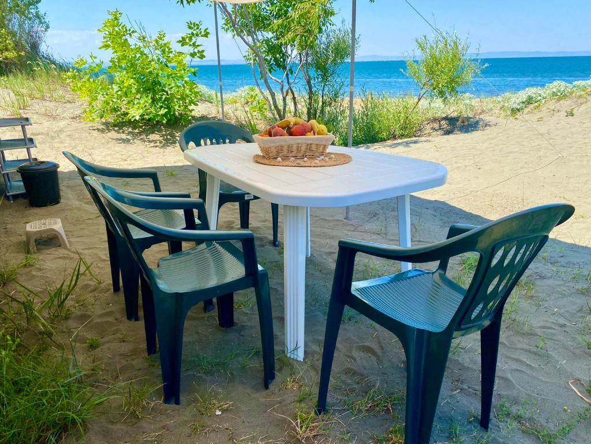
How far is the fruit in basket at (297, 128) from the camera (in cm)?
228.3
